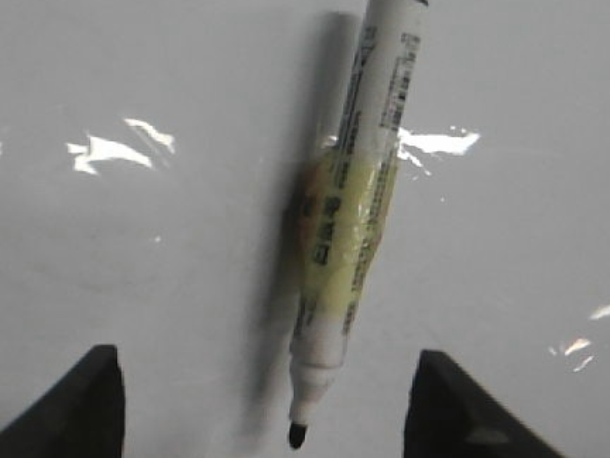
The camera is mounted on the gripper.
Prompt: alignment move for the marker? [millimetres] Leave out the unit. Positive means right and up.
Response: 22, 11

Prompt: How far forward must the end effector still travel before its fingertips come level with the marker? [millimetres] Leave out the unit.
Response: 76

